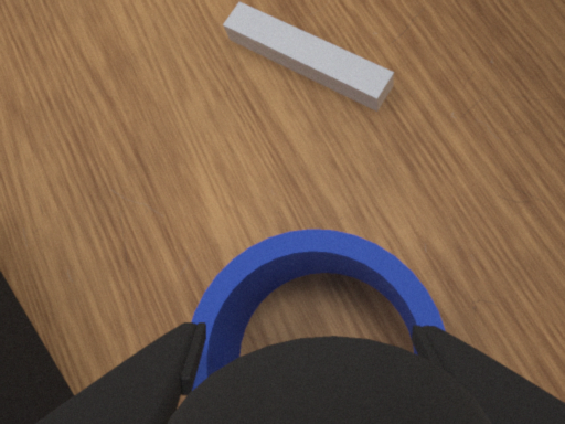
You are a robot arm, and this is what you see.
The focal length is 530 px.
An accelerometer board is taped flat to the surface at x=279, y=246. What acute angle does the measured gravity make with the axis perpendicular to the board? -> Approximately 0 degrees
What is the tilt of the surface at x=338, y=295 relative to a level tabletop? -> Approximately 0 degrees
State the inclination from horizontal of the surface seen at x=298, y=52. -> Approximately 1 degree
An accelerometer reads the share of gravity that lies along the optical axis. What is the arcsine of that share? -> Approximately 71 degrees
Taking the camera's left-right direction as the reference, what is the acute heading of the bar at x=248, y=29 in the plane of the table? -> Approximately 33 degrees
